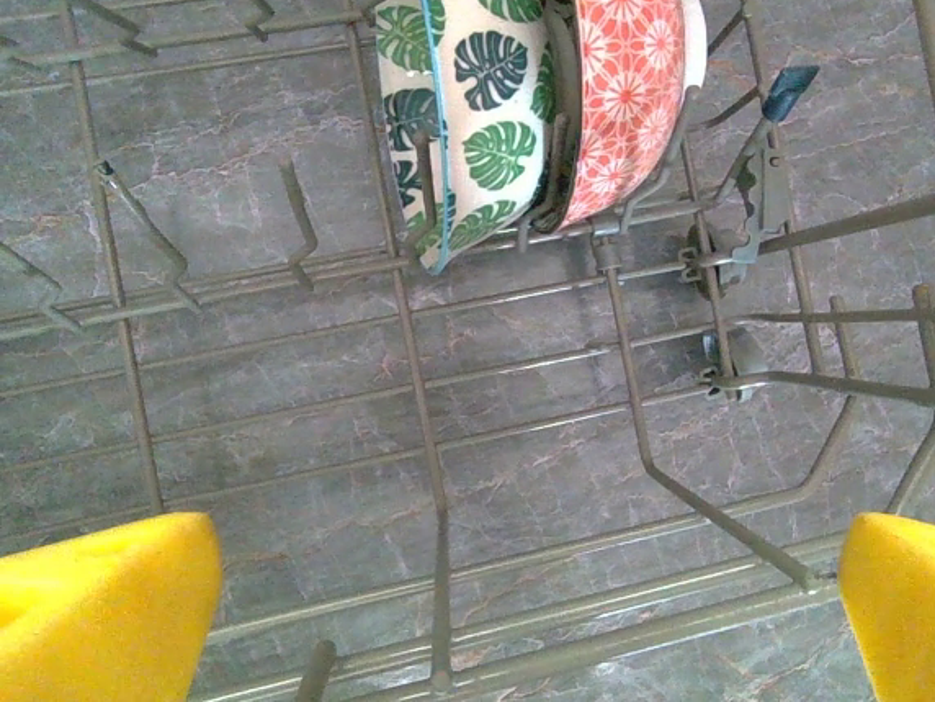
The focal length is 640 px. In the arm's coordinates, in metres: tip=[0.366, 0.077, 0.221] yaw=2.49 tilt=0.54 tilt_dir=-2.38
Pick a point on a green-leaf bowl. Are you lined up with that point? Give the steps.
Green-leaf bowl: pixel (468, 81)
Going straight down, the gripper lands at: (491, 413)
Error right in the image: about -0.010 m
Error up in the image: about 0.102 m
Image right, in the arm's axes = (cos(yaw), sin(yaw)) = (cos(2.49), sin(2.49)) = (-0.795, 0.606)
Image up, in the arm's axes = (-sin(yaw), cos(yaw)) = (-0.606, -0.795)
Move = error right * image right + error up * image up = -0.010 * (-0.795, 0.606) + 0.102 * (-0.606, -0.795) = (-0.054, -0.087) m
Goal = tip + move = (0.366, 0.077) + (-0.054, -0.087) = (0.312, -0.010) m
Distance to move = sqrt((-0.054)^2 + (-0.087)^2) = 0.102 m
Lined up (within 0.02 m)? 0.102 >= 0.02, so no
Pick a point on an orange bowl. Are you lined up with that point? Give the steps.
Orange bowl: pixel (621, 64)
Going straight down, the gripper lands at: (491, 413)
Error right in the image: about 0.031 m
Error up in the image: about 0.106 m
Image right, in the arm's axes = (cos(yaw), sin(yaw)) = (cos(2.49), sin(2.49)) = (-0.795, 0.606)
Image up, in the arm's axes = (-sin(yaw), cos(yaw)) = (-0.606, -0.795)
Move = error right * image right + error up * image up = 0.031 * (-0.795, 0.606) + 0.106 * (-0.606, -0.795) = (-0.089, -0.065) m
Goal = tip + move = (0.366, 0.077) + (-0.089, -0.065) = (0.277, 0.012) m
Distance to move = sqrt((-0.089)^2 + (-0.065)^2) = 0.110 m
Lined up (within 0.02 m)? 0.110 >= 0.02, so no
